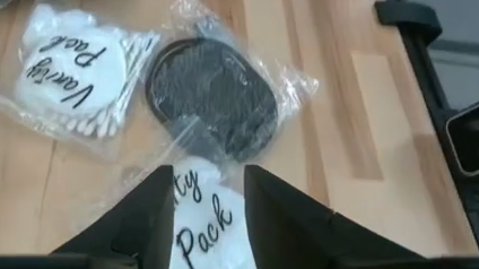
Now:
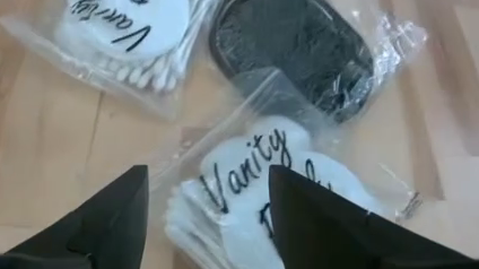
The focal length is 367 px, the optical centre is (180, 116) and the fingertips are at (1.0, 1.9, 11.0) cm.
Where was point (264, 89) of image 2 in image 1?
[186, 135]
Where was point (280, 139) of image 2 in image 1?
[193, 178]
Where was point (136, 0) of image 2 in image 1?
[80, 64]
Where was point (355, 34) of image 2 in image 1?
[263, 83]
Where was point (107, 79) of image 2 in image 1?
[59, 130]
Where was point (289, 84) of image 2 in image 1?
[206, 129]
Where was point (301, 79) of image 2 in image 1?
[217, 124]
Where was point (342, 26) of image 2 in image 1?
[253, 77]
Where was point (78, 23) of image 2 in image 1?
[32, 85]
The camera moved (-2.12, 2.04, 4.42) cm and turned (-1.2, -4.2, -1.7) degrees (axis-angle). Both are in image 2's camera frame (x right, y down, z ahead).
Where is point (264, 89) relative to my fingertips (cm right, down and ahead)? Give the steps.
Same point in image 1: (186, 135)
Lens distortion: small
With the camera's turn undone = (186, 135) rotated by (1.2, 4.2, 1.7) degrees = (213, 128)
Parallax in x = 213 - 264 = -51 px
Pixels from centre = 213 - 180 = 33 px
Depth = (focal length * move right - pixels from centre * move ahead) / parallax = (367 * (-2.12) - 33 * 4.42) / (-51) = (-778.04 - 145.86) / (-51) = -923.9 / (-51) = 18.1 cm
Right of the camera = (x - centre x) * depth / focal length = (264 - 180) * 18.1 / 367 = 4.1 cm
Down from the camera = (y - centre y) * depth / focal length = (89 - 116) * 18.1 / 367 = -1.3 cm
Offset = (right, down, depth) - fingertips = (4.1, -1.3, 18.1) - (1.0, 1.9, 11.0) = (3.1, -3.2, 7.1) cm
Between the fingers? no
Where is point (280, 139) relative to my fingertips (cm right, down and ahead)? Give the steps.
Same point in image 1: (193, 178)
Lens distortion: small
With the camera's turn undone = (193, 178) rotated by (1.2, 4.2, 1.7) degrees = (218, 171)
Parallax in x = 218 - 280 = -62 px
Pixels from centre = 218 - 180 = 38 px
Depth = (focal length * move right - pixels from centre * move ahead) / parallax = (367 * (-2.12) - 38 * 4.42) / (-62) = (-778.04 - 167.96) / (-62) = -946 / (-62) = 15.3 cm
Right of the camera = (x - centre x) * depth / focal length = (280 - 180) * 15.3 / 367 = 4.2 cm
Down from the camera = (y - centre y) * depth / focal length = (139 - 116) * 15.3 / 367 = 1.0 cm
Offset = (right, down, depth) - fingertips = (4.2, 1.0, 15.3) - (1.0, 1.9, 11.0) = (3.2, -0.9, 4.3) cm
Between the fingers? no
